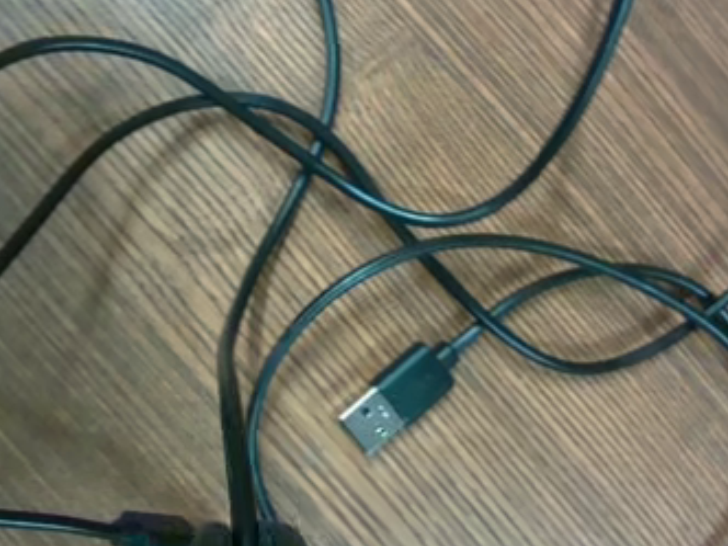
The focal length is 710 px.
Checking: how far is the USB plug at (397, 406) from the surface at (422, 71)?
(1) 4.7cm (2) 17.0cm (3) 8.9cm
3
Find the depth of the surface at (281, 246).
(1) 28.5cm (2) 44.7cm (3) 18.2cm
3
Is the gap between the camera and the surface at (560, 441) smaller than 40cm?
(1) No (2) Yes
2
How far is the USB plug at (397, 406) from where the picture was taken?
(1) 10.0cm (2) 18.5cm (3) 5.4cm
2
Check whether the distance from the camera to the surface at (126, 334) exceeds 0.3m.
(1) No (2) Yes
1
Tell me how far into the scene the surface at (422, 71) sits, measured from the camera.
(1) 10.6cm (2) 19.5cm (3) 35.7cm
2
